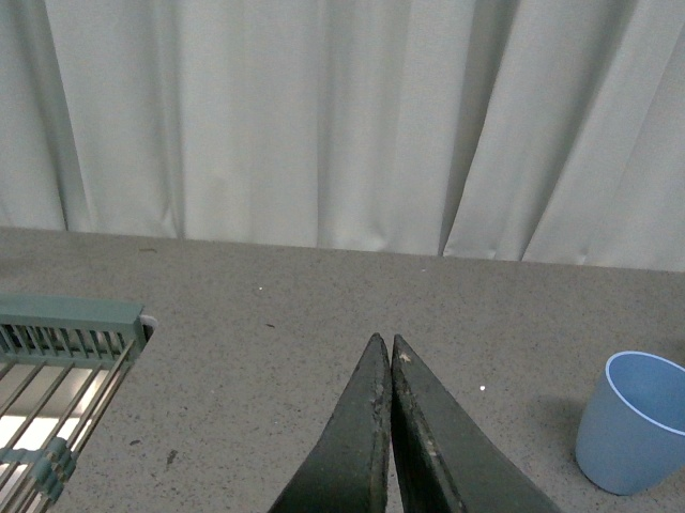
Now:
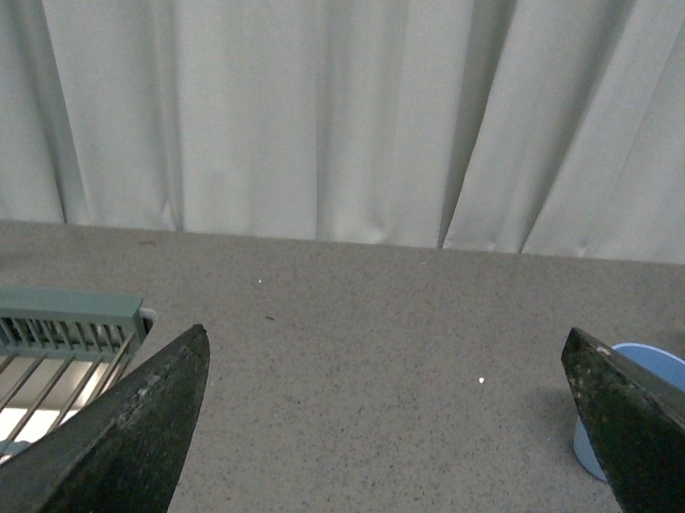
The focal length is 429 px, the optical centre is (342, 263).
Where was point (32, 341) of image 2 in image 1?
[32, 348]
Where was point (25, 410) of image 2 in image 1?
[24, 418]
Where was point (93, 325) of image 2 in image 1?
[93, 332]
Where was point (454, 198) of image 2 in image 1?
[454, 205]
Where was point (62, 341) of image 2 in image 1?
[62, 348]
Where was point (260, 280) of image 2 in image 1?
[261, 287]
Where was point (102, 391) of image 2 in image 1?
[101, 399]
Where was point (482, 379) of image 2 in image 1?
[483, 388]
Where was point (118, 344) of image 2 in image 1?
[118, 351]
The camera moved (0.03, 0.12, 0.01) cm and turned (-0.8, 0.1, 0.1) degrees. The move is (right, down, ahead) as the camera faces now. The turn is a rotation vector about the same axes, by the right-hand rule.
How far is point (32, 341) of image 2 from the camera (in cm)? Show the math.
Same point in image 1: (32, 348)
Lens distortion: small
Without the rotation = (32, 348) rotated by (0.8, -0.1, -0.1) degrees = (32, 342)
Parallax in y = 342 - 341 = 1 px, too small to triangulate
Depth ~ 49.9 cm
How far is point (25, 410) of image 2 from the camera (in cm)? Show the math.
Same point in image 1: (24, 418)
Lens distortion: small
Without the rotation = (24, 418) rotated by (0.8, -0.1, -0.1) degrees = (25, 412)
Parallax in y = 412 - 410 = 2 px, too small to triangulate
Depth ~ 43.2 cm
